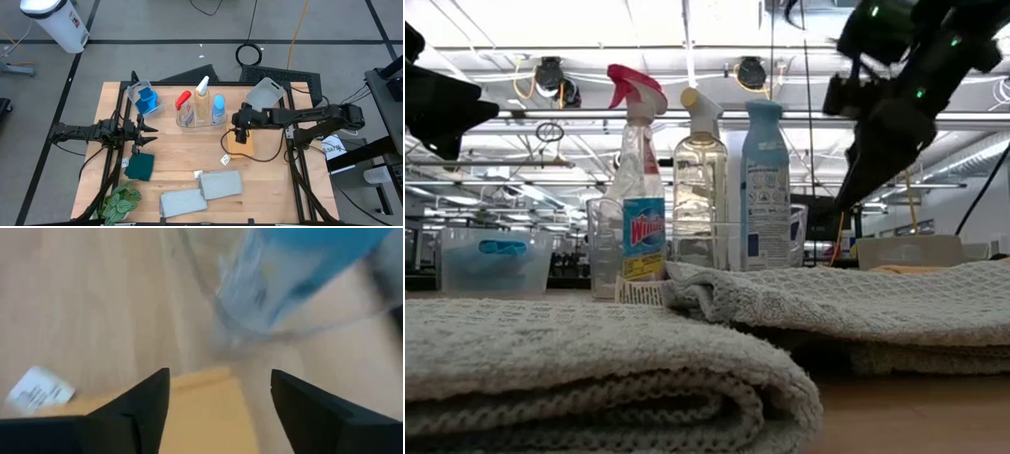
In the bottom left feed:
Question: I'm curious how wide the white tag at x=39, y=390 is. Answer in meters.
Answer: 0.043 m.

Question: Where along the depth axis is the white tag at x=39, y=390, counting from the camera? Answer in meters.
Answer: 0.192 m.

